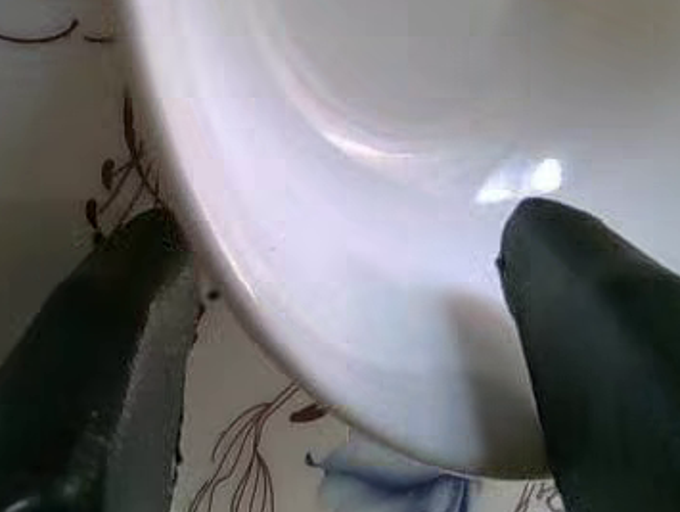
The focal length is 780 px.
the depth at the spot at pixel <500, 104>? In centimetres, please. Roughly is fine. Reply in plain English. Around 13 cm.
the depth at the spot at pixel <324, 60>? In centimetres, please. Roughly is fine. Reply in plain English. Around 11 cm.
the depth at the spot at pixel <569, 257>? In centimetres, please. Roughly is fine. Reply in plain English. Around 9 cm.
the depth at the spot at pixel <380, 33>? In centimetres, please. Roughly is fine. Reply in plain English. Around 11 cm.
